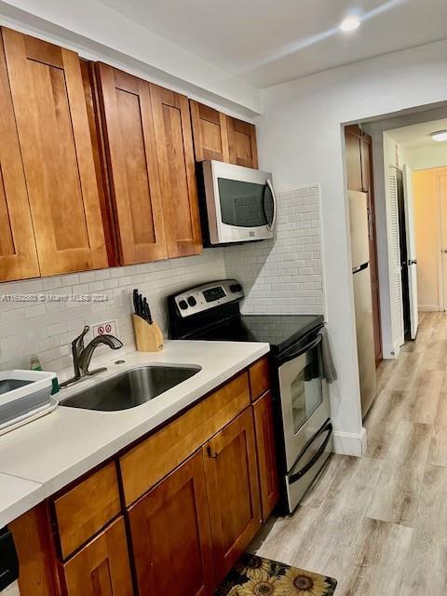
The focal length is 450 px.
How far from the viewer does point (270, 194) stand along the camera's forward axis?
267 cm

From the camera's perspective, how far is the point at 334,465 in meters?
2.73

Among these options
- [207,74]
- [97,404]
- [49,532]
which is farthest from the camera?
[207,74]

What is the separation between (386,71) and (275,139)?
2.30 ft

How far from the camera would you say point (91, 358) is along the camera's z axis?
201 cm

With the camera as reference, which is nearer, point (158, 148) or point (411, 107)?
point (158, 148)

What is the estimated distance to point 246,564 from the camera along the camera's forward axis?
1.97 m

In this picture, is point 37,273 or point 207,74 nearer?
point 37,273

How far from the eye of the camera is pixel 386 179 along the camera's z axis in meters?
4.50

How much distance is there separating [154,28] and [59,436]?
1.64 meters

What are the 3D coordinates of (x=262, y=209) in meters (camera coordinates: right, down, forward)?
(0.22, -0.51, 2.61)

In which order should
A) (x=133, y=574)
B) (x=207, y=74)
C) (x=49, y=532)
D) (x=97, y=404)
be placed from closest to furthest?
(x=49, y=532), (x=133, y=574), (x=97, y=404), (x=207, y=74)

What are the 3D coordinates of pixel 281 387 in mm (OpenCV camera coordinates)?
(282, 435, 2176)

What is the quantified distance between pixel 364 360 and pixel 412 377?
128 centimetres

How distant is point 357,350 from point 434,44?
5.61 feet

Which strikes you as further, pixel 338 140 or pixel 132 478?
pixel 338 140

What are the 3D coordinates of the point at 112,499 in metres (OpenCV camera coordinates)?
(-0.31, 0.56, 1.25)

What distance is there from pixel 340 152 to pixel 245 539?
2.07 metres

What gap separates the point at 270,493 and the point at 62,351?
1.18m

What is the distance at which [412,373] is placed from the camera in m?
4.19

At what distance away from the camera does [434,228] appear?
6.70 metres

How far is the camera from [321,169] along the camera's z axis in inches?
104

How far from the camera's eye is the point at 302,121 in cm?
266
